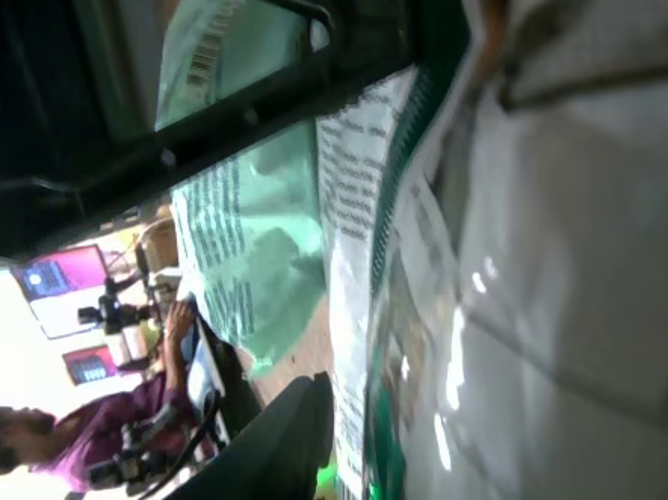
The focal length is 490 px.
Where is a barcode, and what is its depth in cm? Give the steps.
Location: (206, 55)
Edge pixels: (192, 99), (227, 1)
Apparent span = sqrt((227 - 192)^2 + (99 - 1)^2) = 104 px
Physical span: about 2.5 cm
Distance = focal length * physical span / apparent span = 490 * 2.5 / 104 = 11.8 cm
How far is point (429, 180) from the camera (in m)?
0.093
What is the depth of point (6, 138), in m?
0.072
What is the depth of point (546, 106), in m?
0.070
